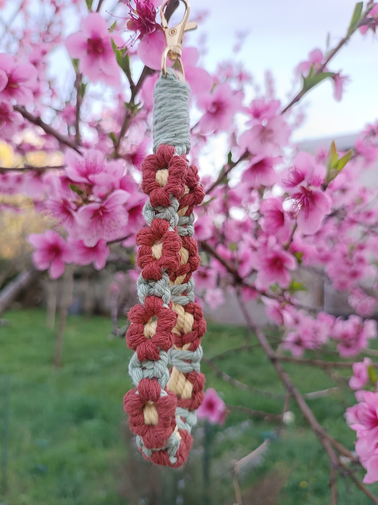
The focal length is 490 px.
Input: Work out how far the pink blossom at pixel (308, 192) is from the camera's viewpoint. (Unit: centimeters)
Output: ~26.1 cm.
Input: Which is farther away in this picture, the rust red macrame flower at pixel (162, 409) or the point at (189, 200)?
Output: The point at (189, 200).
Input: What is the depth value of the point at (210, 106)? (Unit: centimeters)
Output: ~30.0 cm.
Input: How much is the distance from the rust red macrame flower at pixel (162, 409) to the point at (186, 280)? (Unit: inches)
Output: ~2.1 in.
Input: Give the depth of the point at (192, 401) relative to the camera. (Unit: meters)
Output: ~0.199 m.
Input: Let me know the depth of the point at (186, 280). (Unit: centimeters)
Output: ~20.6 cm.
